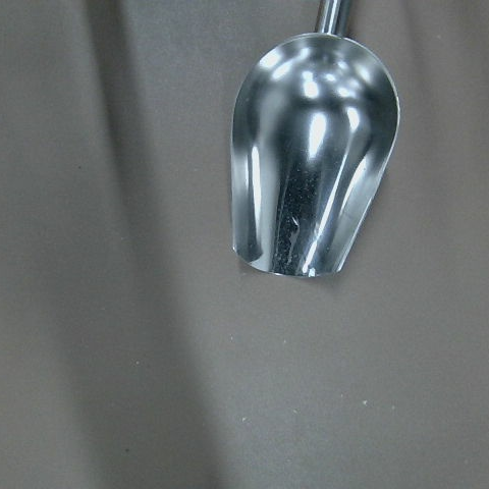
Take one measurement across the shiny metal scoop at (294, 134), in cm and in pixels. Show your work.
Actual size ≈ 9.6 cm
Endpoints: (232, 124), (391, 150)
Size in pixels = √((391 - 232)² + (150 - 124)²) = 161 px
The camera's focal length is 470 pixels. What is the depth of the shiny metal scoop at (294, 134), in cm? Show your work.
Distance = focal length × actual size / size in pixels = 470 × 9.6 / 161 = 28.0 cm
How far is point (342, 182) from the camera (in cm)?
28.8
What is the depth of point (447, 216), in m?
0.310
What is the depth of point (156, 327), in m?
0.319
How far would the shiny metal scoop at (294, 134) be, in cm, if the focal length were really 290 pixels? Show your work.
Distance = focal length × actual size / size in pixels = 290 × 9.6 / 161 = 17.3 cm
